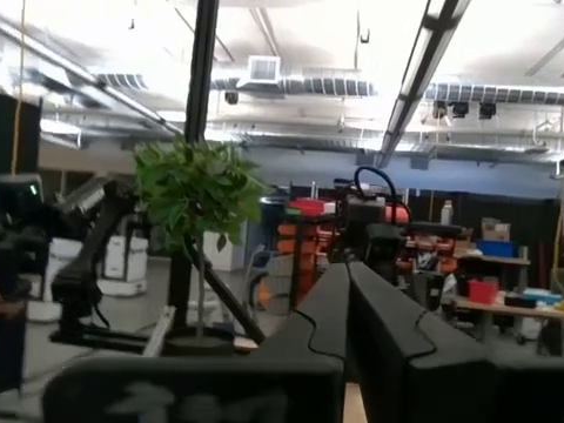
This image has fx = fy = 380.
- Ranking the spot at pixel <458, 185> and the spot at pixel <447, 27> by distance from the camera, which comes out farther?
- The spot at pixel <458, 185>
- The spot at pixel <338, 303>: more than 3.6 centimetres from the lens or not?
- Yes
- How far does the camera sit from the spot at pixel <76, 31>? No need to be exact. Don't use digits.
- Three hundred seventy-one centimetres
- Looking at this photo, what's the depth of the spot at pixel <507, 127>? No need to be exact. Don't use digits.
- Four hundred thirty-two centimetres
